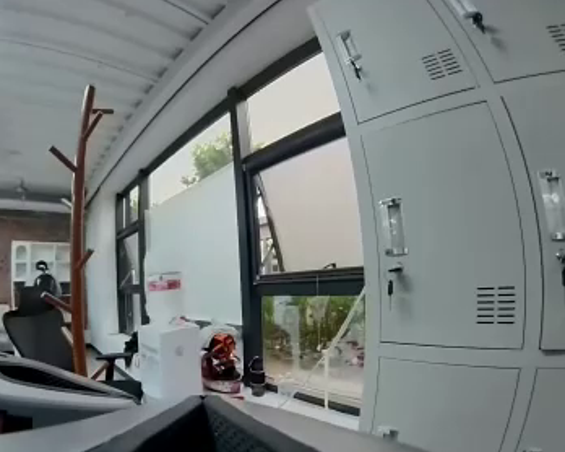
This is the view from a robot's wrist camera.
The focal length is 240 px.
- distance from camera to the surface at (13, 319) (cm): 68.7
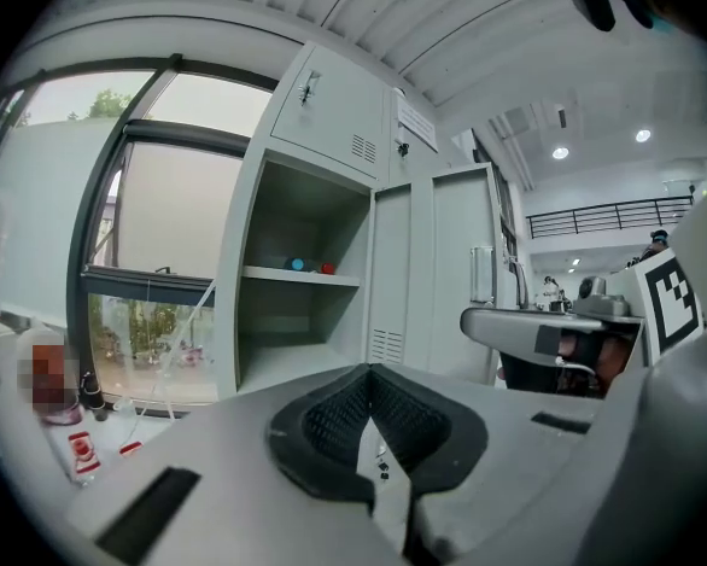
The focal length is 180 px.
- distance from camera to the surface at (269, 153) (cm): 27.5
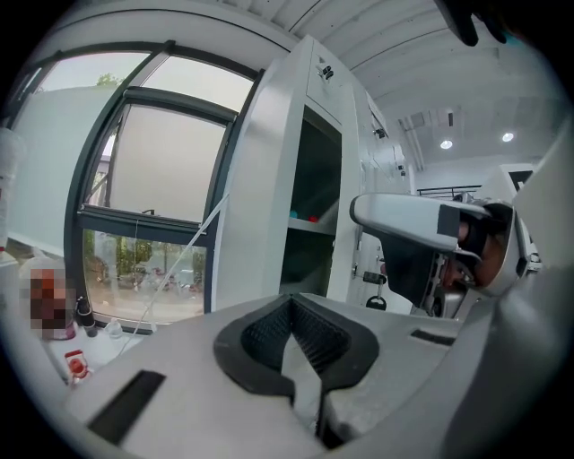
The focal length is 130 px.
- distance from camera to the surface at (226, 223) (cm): 43.5
